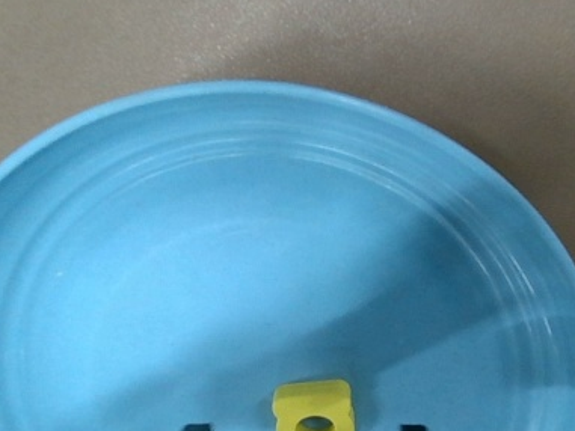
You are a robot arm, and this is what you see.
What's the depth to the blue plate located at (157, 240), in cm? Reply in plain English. It's about 17.4 centimeters away.
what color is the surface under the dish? brownish grey
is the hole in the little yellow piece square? no, it's rounded
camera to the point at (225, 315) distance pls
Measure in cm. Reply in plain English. The depth is 17.8 centimeters.
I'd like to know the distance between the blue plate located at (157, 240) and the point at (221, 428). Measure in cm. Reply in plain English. I'd say 6.6 centimeters.
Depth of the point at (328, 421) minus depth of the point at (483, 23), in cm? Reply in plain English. Roughly 2.9 centimeters farther from the camera.
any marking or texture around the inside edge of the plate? Yes, it has concentric ridged rings running around near the rim.
